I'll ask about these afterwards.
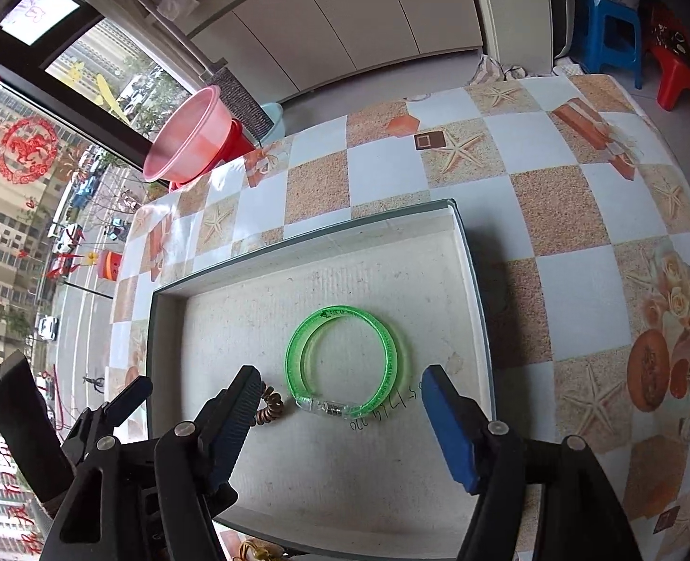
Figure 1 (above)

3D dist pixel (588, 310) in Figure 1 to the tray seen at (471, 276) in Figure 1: 3.4 in
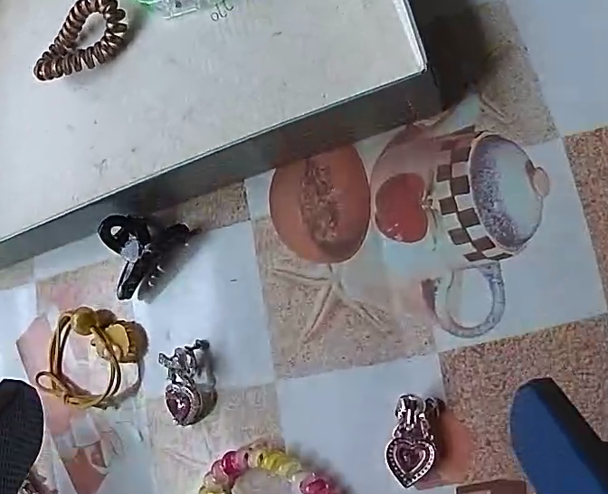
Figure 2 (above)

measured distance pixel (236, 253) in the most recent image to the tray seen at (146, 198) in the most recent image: 1.8 in
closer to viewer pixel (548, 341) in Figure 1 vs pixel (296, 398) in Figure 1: pixel (548, 341) in Figure 1
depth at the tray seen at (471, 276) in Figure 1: 5.7 in
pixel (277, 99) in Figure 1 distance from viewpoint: 46.9 in
